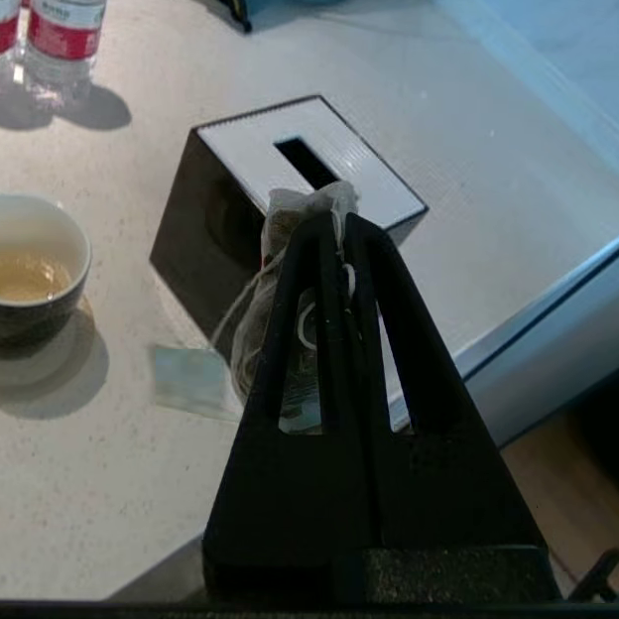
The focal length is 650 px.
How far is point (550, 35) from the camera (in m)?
0.948
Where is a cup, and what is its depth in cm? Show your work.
Pixel: (2, 220)
Opposite edges: (14, 194), (14, 346)
Apparent span = 346 - 194 = 152 px
Actual span: about 10.1 cm
Distance from the camera = focal length * actual span / apparent span = 650 * 10.1 / 152 = 43.2 cm
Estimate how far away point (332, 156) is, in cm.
47.6
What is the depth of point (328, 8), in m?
0.912
